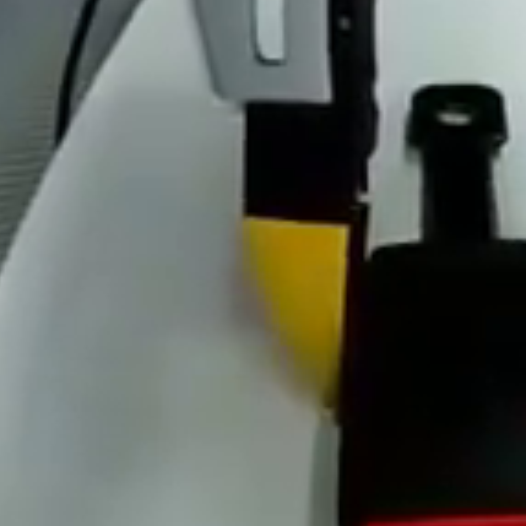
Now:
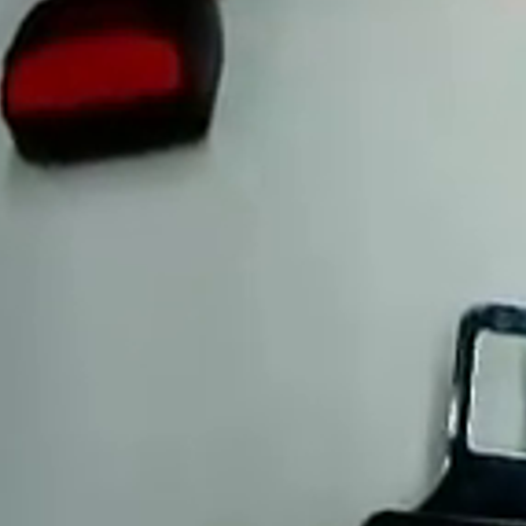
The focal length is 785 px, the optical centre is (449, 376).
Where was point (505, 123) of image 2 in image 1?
out of view
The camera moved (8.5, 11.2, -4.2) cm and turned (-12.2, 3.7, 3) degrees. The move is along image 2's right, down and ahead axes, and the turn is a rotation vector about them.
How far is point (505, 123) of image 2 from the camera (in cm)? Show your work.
Same point in image 1: out of view, so can't triangulate
Depth by eye ≈ 18.8 cm
